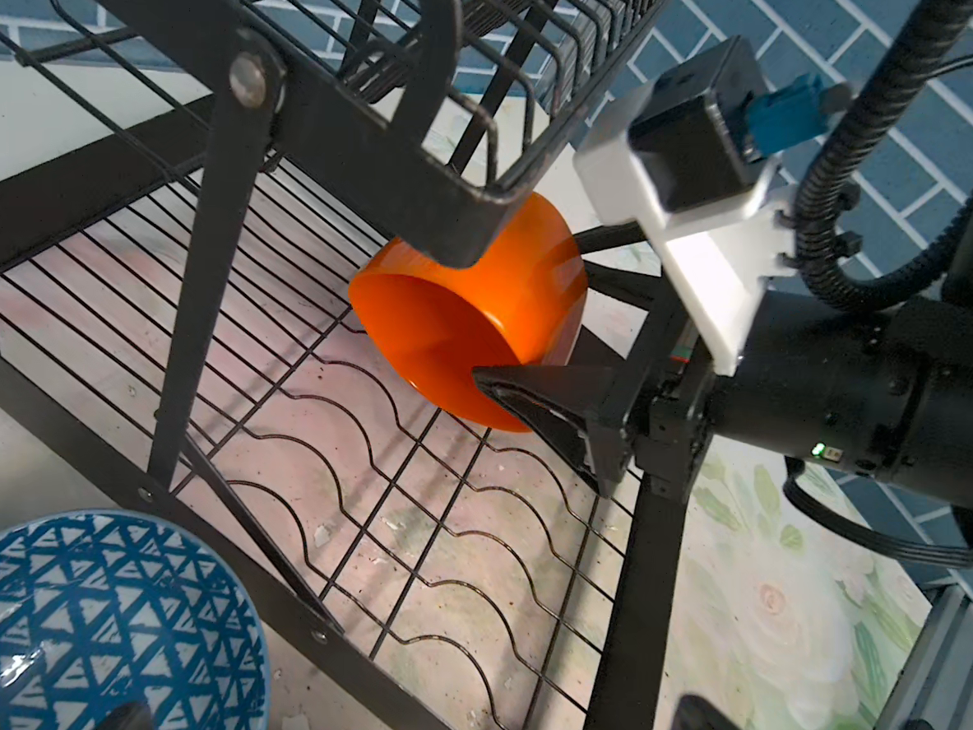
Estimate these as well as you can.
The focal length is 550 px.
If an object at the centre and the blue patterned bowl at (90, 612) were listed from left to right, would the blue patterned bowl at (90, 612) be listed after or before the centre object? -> before
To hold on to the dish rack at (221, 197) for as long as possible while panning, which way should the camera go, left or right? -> left
